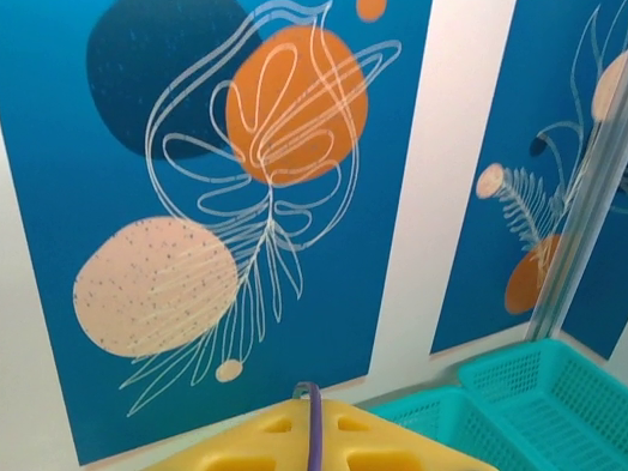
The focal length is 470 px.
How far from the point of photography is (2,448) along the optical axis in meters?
0.494

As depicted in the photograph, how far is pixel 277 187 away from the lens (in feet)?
1.692

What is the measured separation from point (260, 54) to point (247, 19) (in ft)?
0.106

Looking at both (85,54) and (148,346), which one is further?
(148,346)

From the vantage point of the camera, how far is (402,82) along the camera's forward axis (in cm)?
53.2

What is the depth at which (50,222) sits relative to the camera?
1.381ft

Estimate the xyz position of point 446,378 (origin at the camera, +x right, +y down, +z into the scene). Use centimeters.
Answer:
(23.9, 25.8, 84.5)

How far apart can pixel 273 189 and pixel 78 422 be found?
346 millimetres

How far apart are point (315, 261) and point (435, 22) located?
0.994 feet

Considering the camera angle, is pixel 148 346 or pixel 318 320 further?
pixel 318 320

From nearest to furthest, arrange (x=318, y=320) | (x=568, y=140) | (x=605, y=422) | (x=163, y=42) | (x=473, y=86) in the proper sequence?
(x=163, y=42) → (x=473, y=86) → (x=318, y=320) → (x=568, y=140) → (x=605, y=422)

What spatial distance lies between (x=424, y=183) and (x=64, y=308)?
443 millimetres

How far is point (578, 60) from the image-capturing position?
64.9 cm

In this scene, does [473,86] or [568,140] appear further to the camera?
[568,140]

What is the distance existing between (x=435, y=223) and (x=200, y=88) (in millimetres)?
371

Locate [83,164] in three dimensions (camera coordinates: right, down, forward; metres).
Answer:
(-0.204, -0.062, 0.414)

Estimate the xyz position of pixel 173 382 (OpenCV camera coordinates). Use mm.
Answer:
(-171, 179, 563)

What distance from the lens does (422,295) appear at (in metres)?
0.712

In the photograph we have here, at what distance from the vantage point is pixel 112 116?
40.9 cm

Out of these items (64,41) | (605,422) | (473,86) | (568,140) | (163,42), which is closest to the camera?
(64,41)

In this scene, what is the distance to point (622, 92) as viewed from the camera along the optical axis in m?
0.712

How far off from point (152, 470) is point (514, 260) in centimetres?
80.4

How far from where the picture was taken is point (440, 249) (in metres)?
0.687
